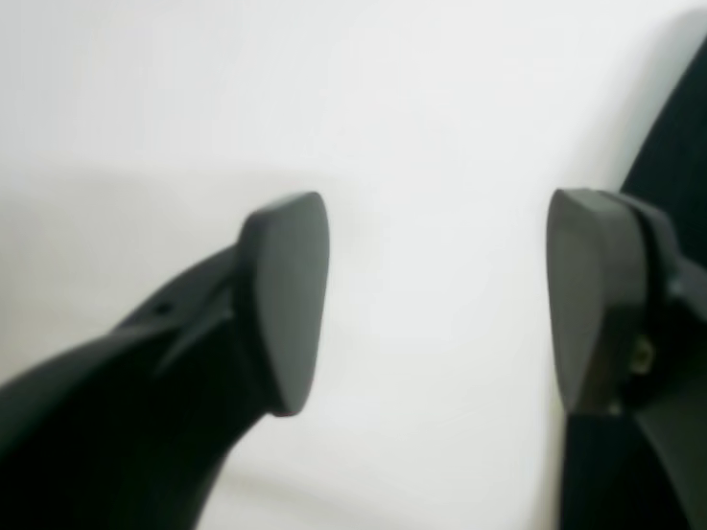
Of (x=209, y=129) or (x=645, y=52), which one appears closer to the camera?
(x=645, y=52)

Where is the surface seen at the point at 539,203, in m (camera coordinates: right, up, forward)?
(0.068, 0.023, 0.183)

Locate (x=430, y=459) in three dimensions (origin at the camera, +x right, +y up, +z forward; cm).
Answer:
(3.1, -7.8, 20.9)

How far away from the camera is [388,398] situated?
0.700 ft

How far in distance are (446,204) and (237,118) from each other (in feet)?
0.33

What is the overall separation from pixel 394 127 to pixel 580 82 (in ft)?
0.24

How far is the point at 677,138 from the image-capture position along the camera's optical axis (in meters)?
0.16

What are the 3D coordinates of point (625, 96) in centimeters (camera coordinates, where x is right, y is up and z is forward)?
(9.5, 6.0, 16.8)

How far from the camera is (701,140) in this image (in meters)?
0.15

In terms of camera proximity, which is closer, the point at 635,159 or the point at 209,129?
the point at 635,159

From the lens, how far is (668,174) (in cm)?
16.0

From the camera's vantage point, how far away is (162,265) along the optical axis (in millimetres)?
254

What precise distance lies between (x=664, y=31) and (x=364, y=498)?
0.705ft

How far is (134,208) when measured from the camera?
0.26m

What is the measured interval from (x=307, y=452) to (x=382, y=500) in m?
0.04

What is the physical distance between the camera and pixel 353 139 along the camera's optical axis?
213 mm

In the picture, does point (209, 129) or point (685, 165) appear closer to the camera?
point (685, 165)

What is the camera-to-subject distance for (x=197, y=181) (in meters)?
0.24

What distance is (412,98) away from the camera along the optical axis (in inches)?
7.92

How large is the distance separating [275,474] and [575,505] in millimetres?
127

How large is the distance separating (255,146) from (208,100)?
0.102 ft
